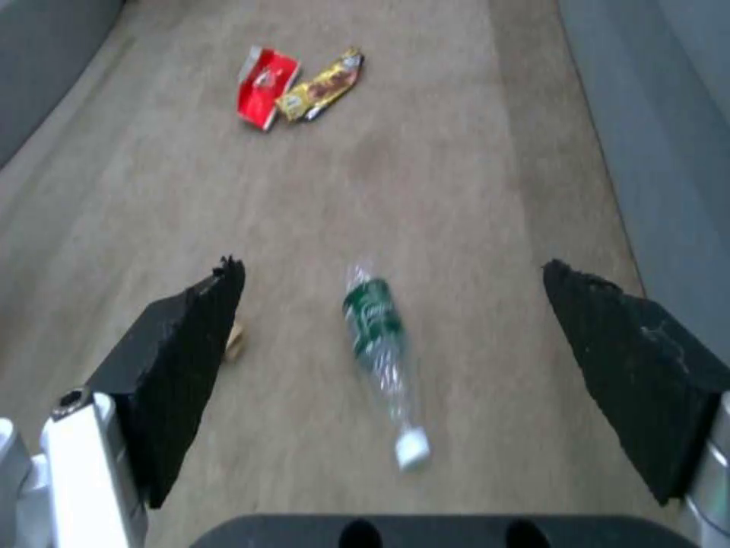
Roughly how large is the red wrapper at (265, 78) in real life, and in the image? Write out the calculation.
True span ≈ 14.3 cm
Edges: (245, 119), (279, 52)
Apparent span = √((279 - 245)² + (119 - 52)²) = 75 px
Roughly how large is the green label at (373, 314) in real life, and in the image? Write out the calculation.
True span ≈ 5.3 cm
Edges: (347, 325), (394, 307)
Apparent span = √((394 - 347)² + (325 - 307)²) = 50 px
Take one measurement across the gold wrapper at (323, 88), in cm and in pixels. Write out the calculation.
True span ≈ 17.3 cm
Edges: (285, 115), (363, 62)
Apparent span = √((363 - 285)² + (115 - 62)²) = 94 px
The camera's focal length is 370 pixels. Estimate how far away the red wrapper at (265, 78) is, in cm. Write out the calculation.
Distance = focal length · true span / apparent span = 370 · 14.3 / 75 = 70.5 cm
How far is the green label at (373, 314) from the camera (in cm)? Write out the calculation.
Distance = focal length · true span / apparent span = 370 · 5.3 / 50 = 39.2 cm
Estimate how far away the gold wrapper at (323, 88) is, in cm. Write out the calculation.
Distance = focal length · true span / apparent span = 370 · 17.3 / 94 = 68.1 cm
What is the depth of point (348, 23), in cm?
83.4
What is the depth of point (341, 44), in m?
0.80
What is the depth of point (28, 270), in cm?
65.1
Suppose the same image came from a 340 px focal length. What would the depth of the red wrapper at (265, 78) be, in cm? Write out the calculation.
Distance = focal length · true span / apparent span = 340 · 14.3 / 75 = 64.8 cm
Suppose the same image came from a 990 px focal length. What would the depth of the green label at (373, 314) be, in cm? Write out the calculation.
Distance = focal length · true span / apparent span = 990 · 5.3 / 50 = 104.9 cm
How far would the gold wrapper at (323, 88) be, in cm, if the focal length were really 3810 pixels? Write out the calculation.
Distance = focal length · true span / apparent span = 3810 · 17.3 / 94 = 701.2 cm
